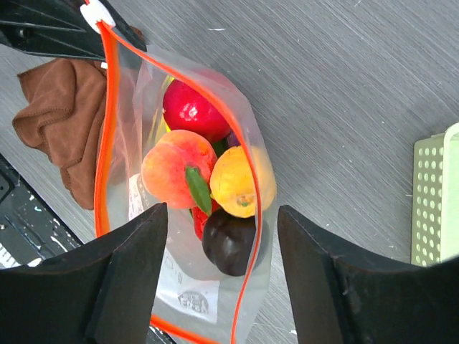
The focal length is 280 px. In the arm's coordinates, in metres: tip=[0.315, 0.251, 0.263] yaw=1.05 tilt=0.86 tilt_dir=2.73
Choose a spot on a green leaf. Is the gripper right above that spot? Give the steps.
Green leaf: at (199, 191)
Going straight down, the gripper lands at: (234, 196)
Gap right in the picture ≈ -0.028 m
Gap up in the picture ≈ 0.003 m
Picture right, in the arm's axes = (cos(yaw), sin(yaw)) = (cos(1.05), sin(1.05)) = (0.498, 0.867)
Picture up, in the arm's axes = (-sin(yaw), cos(yaw)) = (-0.867, 0.498)
Move = gap right * picture right + gap up * picture up = -0.028 * (0.498, 0.867) + 0.003 * (-0.867, 0.498) = (-0.017, -0.023) m
Goal = tip + move = (0.315, 0.251) + (-0.017, -0.023) = (0.298, 0.228) m
Length of the move = sqrt((-0.017)^2 + (-0.023)^2) = 0.029 m
Lined up (within 0.02 m)? 0.029 >= 0.02, so no
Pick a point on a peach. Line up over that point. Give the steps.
Peach: at (181, 150)
Going straight down, the gripper lands at: (234, 196)
Gap right in the picture ≈ -0.044 m
Gap up in the picture ≈ 0.037 m
Picture right, in the arm's axes = (cos(yaw), sin(yaw)) = (cos(1.05), sin(1.05)) = (0.498, 0.867)
Picture up, in the arm's axes = (-sin(yaw), cos(yaw)) = (-0.867, 0.498)
Move = gap right * picture right + gap up * picture up = -0.044 * (0.498, 0.867) + 0.037 * (-0.867, 0.498) = (-0.054, -0.020) m
Goal = tip + move = (0.315, 0.251) + (-0.054, -0.020) = (0.261, 0.231) m
Length of the move = sqrt((-0.054)^2 + (-0.020)^2) = 0.058 m
Lined up to begin with (within 0.02 m)? 0.058 >= 0.02, so no
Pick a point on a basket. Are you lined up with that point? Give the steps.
Basket: at (435, 171)
Going straight down, the gripper lands at: (234, 196)
Gap right in the picture ≈ 0.209 m
Gap up in the picture ≈ 0.019 m
Picture right, in the arm's axes = (cos(yaw), sin(yaw)) = (cos(1.05), sin(1.05)) = (0.498, 0.867)
Picture up, in the arm's axes = (-sin(yaw), cos(yaw)) = (-0.867, 0.498)
Move = gap right * picture right + gap up * picture up = 0.209 * (0.498, 0.867) + 0.019 * (-0.867, 0.498) = (0.088, 0.191) m
Goal = tip + move = (0.315, 0.251) + (0.088, 0.191) = (0.403, 0.442) m
Length of the move = sqrt(0.088^2 + 0.191^2) = 0.210 m
Lined up (within 0.02 m)? 0.210 >= 0.02, so no
